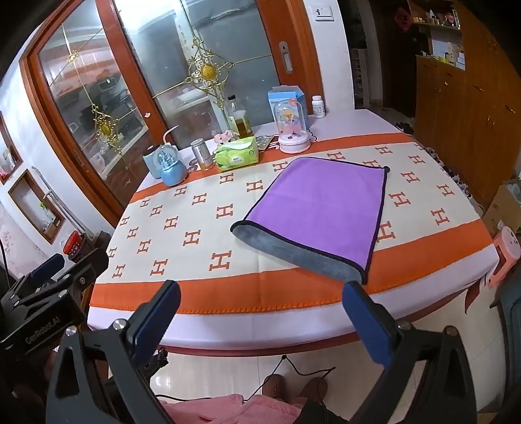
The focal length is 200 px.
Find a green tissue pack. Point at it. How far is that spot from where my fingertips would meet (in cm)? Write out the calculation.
Where the fingertips would meet: at (262, 279), depth ~ 12.9 cm
Green tissue pack: at (237, 153), depth ~ 60.3 cm
Forward = object depth - fingertip depth = 60.3 - 12.9 = 47.4 cm
Right of the fingertips ~ -7.5 cm
Down from the fingertips ~ -26.1 cm
Total distance = sqrt(forward**2 + right**2 + down**2) = sqrt(47.4**2 + (-7.5)**2 + (-26.1)**2) = 54.6 cm
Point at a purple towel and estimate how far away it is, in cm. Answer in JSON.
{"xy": [317, 218], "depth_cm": 42.1}
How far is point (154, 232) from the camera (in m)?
0.548
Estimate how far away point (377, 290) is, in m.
0.288
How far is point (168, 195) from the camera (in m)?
0.661
